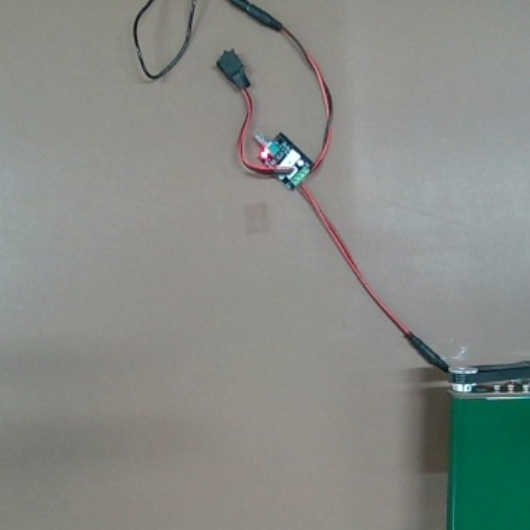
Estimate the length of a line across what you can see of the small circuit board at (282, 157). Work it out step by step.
True span ≈ 6.3 cm
Endpoints: (260, 136), (304, 179)
Apparent span = √((304 − 260)² + (179 − 136)²) = 62 px
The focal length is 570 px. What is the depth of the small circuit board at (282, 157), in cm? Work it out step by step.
Depth = focal length × true span / apparent span = 570 × 6.3 / 62 = 57.9 cm
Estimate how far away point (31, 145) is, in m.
0.567
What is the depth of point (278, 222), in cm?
58.4
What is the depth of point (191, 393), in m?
0.605
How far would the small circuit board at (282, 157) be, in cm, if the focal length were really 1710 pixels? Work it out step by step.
Depth = focal length × true span / apparent span = 1710 × 6.3 / 62 = 173.8 cm
